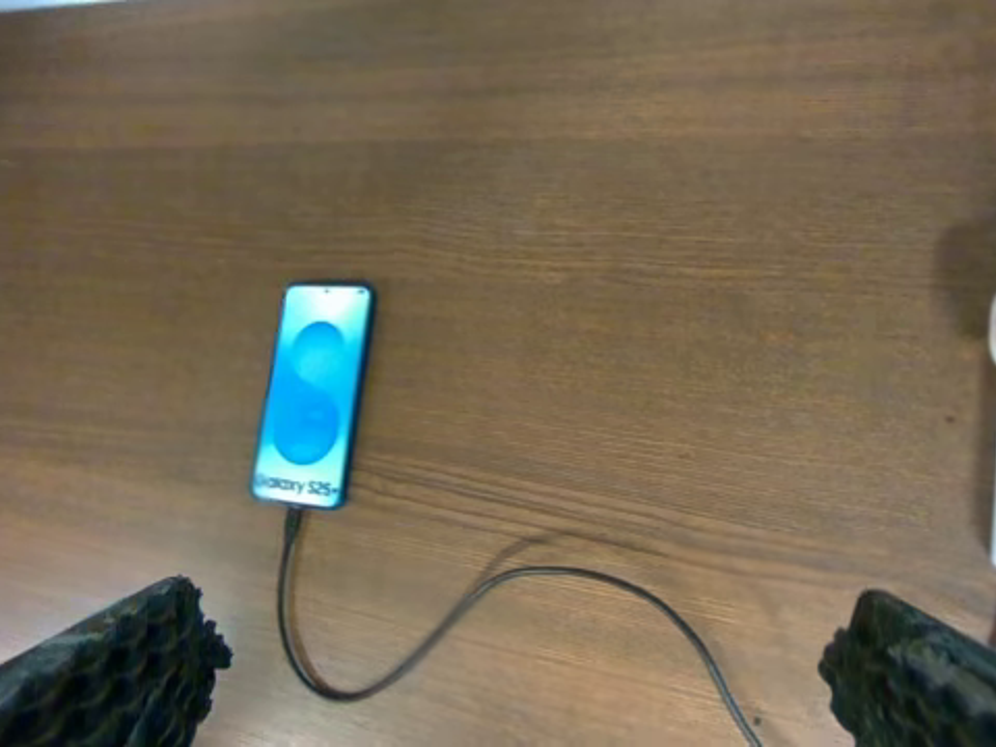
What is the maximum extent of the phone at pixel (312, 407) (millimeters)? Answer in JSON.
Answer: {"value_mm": 157}
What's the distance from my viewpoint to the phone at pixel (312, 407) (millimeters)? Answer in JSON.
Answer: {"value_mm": 473}
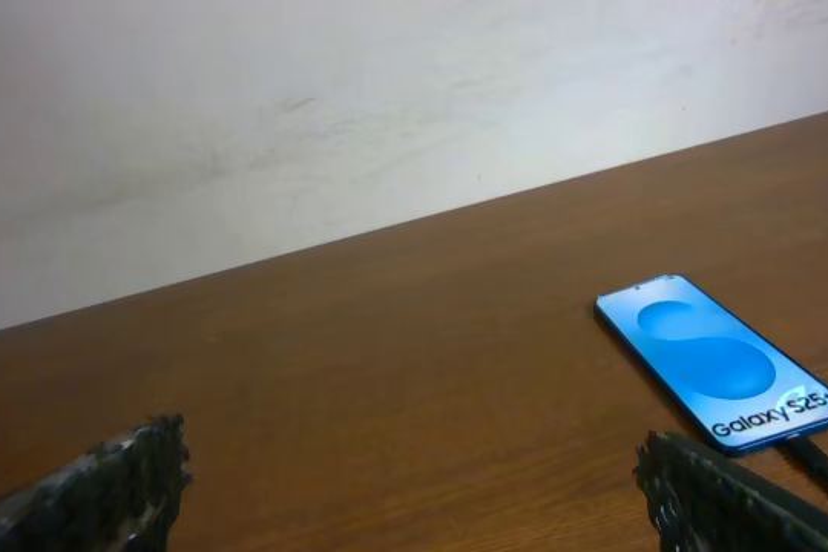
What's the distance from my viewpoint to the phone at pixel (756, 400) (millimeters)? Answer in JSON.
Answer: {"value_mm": 281}
